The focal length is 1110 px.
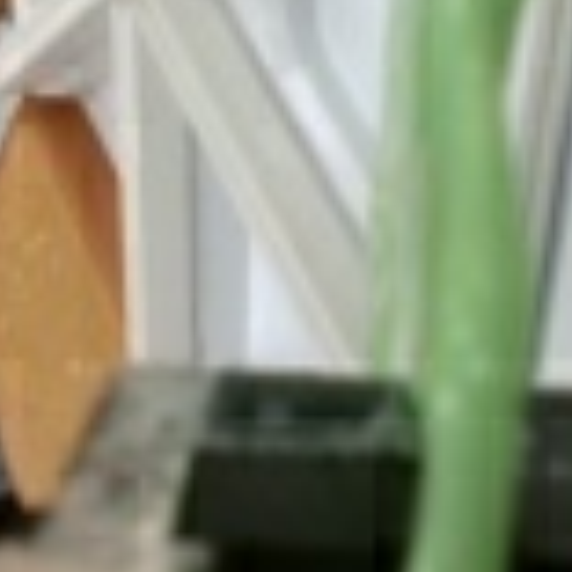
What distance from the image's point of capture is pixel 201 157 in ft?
0.652

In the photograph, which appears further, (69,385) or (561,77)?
(69,385)

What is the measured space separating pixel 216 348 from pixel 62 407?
60 mm

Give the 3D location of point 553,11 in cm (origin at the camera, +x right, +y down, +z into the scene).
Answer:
(2.8, -2.9, 11.7)

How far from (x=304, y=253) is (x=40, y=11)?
9.6cm

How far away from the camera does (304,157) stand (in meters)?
0.162

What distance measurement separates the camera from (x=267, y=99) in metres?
0.166

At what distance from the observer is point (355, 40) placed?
162 mm

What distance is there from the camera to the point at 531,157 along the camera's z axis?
4.94 inches

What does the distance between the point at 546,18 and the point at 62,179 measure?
0.154 meters

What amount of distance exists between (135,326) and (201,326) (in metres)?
0.013

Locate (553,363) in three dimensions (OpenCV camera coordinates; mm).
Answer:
(33, 10, 135)

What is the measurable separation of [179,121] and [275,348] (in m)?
0.045

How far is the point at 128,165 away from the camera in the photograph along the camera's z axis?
0.197 meters

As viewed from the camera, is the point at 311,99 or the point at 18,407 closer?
the point at 311,99

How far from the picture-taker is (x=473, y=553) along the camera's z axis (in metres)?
0.063

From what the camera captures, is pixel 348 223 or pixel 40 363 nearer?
pixel 348 223

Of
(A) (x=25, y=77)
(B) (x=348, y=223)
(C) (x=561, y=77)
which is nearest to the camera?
(C) (x=561, y=77)

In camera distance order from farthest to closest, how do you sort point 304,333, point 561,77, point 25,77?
1. point 25,77
2. point 304,333
3. point 561,77

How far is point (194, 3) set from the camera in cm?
17.4

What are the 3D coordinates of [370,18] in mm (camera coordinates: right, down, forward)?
(12, -38, 158)

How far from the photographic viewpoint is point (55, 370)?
26.3 centimetres
